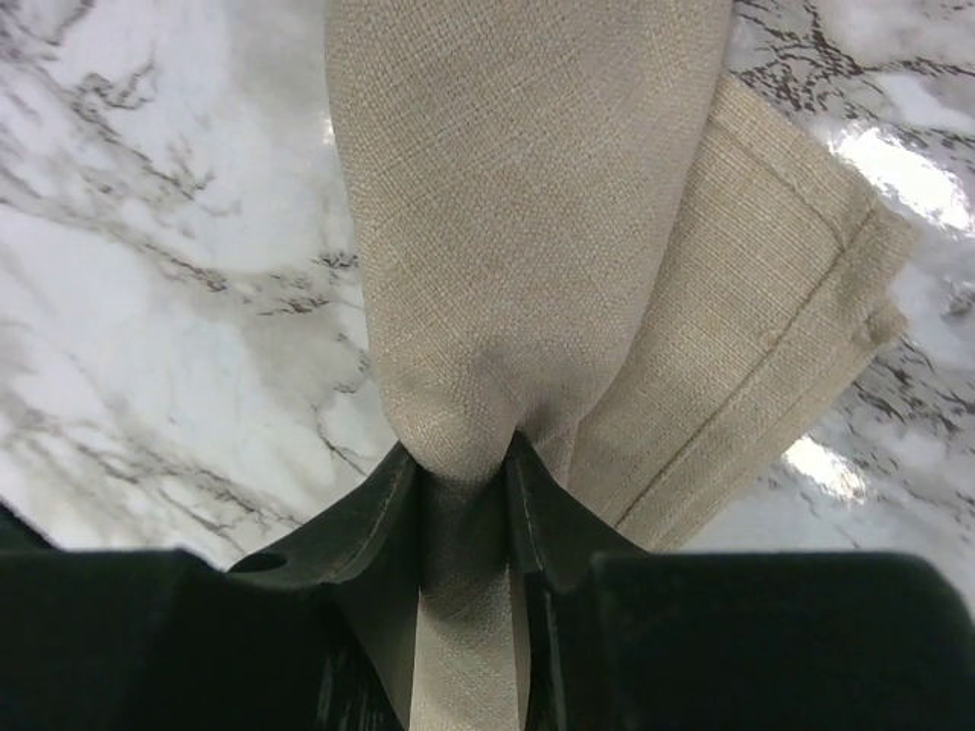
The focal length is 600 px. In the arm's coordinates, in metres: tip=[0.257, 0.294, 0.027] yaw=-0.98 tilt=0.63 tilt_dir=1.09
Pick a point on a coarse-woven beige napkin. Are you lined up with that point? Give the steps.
Coarse-woven beige napkin: at (625, 270)
Going straight down, the gripper lands at: (487, 424)
Error right in the picture ≈ 0.037 m
Error up in the picture ≈ 0.048 m
Picture right, in the arm's axes = (cos(yaw), sin(yaw)) = (cos(-0.98), sin(-0.98)) = (0.557, -0.830)
Picture up, in the arm's axes = (-sin(yaw), cos(yaw)) = (0.830, 0.557)
Move = error right × picture right + error up × picture up = 0.037 × (0.557, -0.830) + 0.048 × (0.830, 0.557) = (0.060, -0.004) m
Target = tip + move = (0.257, 0.294) + (0.060, -0.004) = (0.317, 0.290) m
Distance to move = √(0.060² + (-0.004)²) = 0.060 m
Lined up (within 0.02 m)? 0.060 ≥ 0.02, so no
